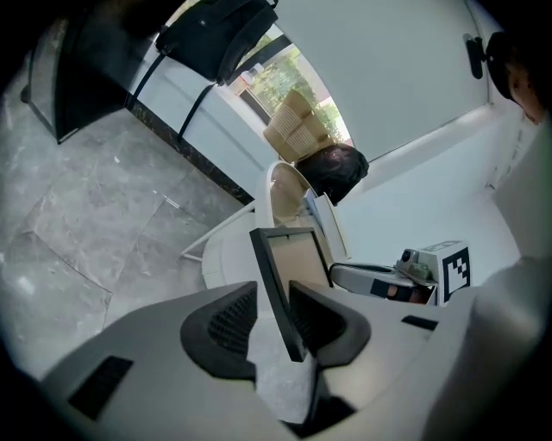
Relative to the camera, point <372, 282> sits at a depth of 123 millimetres.
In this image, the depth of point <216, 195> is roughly 728 millimetres.
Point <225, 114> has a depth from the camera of 454 millimetres.
